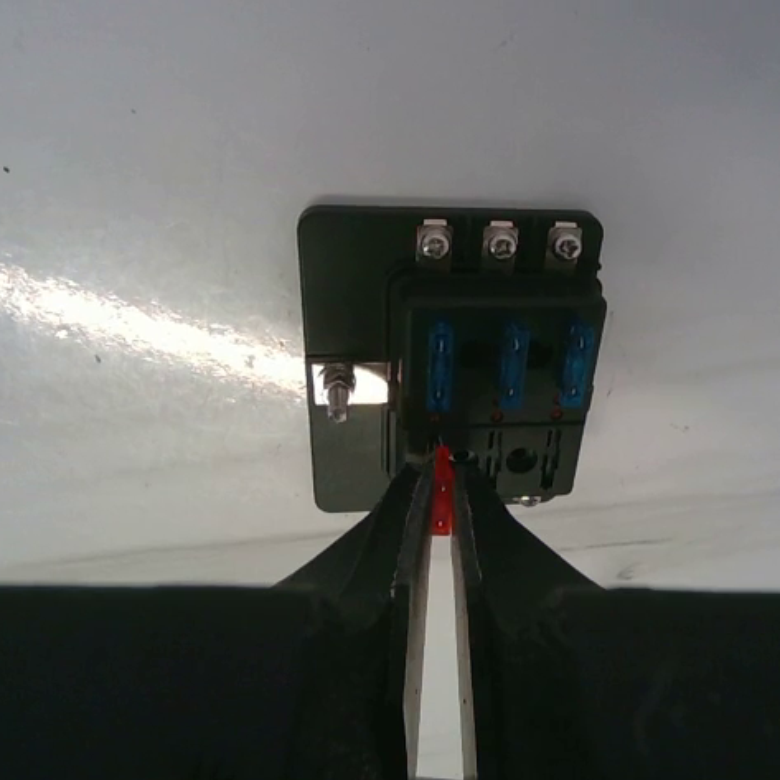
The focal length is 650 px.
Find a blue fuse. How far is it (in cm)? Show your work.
Pixel: (582, 337)
Endpoints: (572, 406), (583, 322)
Size in the image = sqrt((583 - 572)^2 + (406 - 322)^2) = 85 px
Physical size ≈ 2.0 cm
Depth = focal length * physical size / size in the image = 650 * 2.0 / 85 = 15.3 cm
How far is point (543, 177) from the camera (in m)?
0.147
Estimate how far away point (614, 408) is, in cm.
18.5
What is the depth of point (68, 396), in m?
0.160
